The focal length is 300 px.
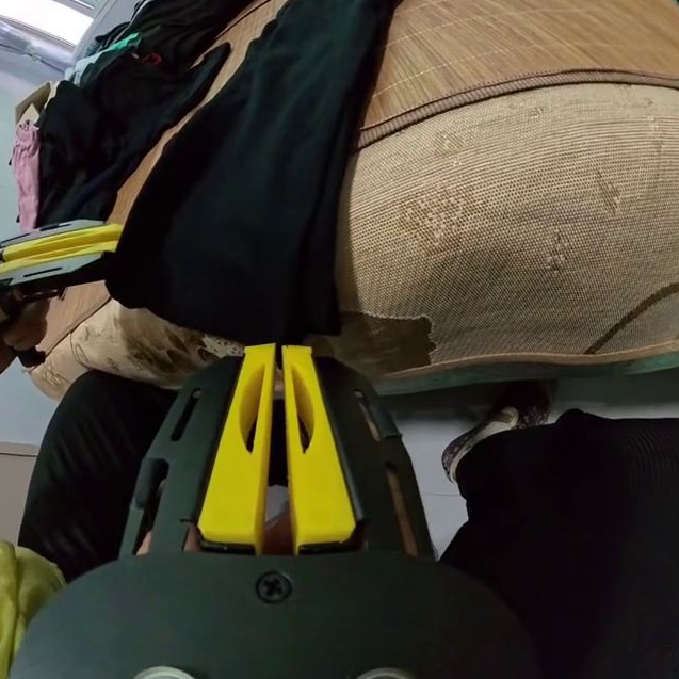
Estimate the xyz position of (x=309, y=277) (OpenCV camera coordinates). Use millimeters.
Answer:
(-17, -36, 171)

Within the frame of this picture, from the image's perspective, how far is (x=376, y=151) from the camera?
0.162m

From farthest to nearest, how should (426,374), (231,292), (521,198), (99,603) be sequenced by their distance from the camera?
1. (426,374)
2. (231,292)
3. (521,198)
4. (99,603)

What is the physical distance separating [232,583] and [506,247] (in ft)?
0.578

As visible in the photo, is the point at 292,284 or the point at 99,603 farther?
the point at 292,284

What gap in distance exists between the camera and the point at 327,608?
39mm

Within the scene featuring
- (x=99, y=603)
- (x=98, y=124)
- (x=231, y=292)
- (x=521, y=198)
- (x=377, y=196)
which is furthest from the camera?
(x=98, y=124)

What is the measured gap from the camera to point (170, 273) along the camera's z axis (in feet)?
0.698

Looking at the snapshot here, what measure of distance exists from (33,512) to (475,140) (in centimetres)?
59.6

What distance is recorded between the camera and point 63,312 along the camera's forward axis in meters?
0.498

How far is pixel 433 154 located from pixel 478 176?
0.027 meters

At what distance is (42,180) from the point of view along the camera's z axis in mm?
454

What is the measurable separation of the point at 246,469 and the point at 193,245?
0.634 ft

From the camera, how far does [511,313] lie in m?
0.183

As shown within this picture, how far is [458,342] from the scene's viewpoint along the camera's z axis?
0.222 metres

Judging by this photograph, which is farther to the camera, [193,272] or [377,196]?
[193,272]

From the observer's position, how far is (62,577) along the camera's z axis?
0.531 ft

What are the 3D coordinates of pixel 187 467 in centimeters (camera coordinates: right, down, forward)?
(-3.8, 3.2, 6.4)

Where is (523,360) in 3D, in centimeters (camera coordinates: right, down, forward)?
(15.5, 1.5, 22.8)

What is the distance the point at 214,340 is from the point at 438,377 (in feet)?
0.712

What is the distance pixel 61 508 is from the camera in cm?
23.6

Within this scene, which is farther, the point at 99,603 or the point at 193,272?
the point at 193,272

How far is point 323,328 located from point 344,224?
6.4cm
